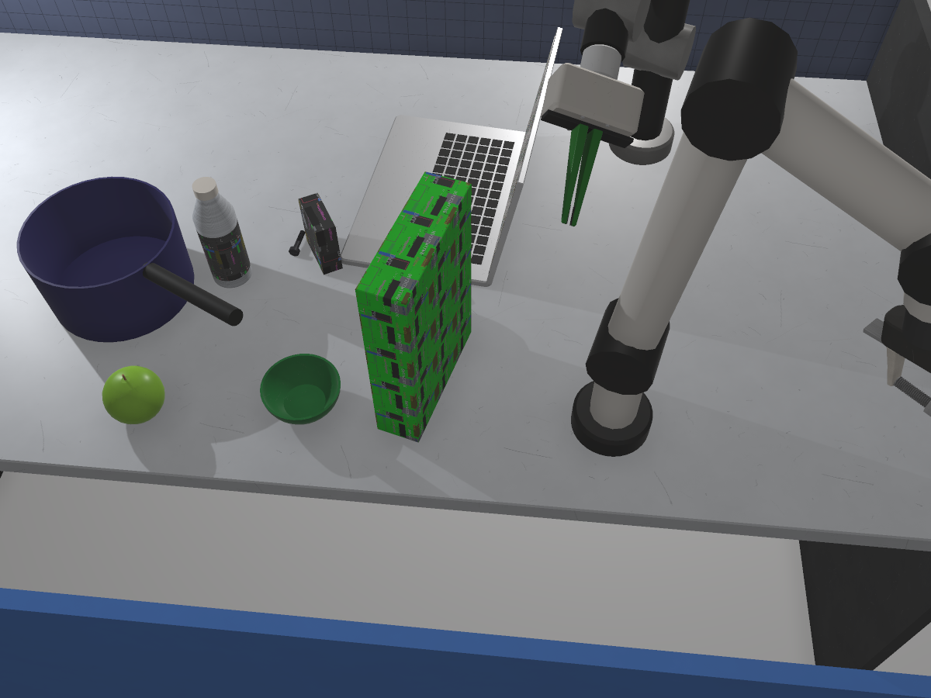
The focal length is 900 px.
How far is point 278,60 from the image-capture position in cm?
156.0

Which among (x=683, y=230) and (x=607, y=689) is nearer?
(x=683, y=230)

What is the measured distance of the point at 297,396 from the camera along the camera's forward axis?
114.1 centimetres

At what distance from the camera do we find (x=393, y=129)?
143.3 centimetres

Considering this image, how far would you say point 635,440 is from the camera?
106.9 cm

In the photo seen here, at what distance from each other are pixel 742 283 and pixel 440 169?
480 mm

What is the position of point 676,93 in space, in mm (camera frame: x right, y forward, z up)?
(353, 1503, 429)

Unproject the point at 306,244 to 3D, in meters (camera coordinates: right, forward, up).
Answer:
(-0.231, 1.302, 0.152)

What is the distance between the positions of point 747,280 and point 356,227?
56.3cm

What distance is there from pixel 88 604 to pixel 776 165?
1.135m

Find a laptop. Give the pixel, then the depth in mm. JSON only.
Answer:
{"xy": [454, 159], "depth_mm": 1390}

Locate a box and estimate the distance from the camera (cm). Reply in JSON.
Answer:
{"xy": [320, 233], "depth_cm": 120.4}

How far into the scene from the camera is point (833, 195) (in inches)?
27.85

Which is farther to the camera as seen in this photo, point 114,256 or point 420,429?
point 114,256

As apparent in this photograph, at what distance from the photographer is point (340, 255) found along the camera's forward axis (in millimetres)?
1274

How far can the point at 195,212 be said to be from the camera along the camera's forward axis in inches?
45.52

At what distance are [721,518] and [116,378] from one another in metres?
0.740

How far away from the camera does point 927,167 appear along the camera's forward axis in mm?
1258

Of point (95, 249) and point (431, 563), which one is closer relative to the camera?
point (95, 249)
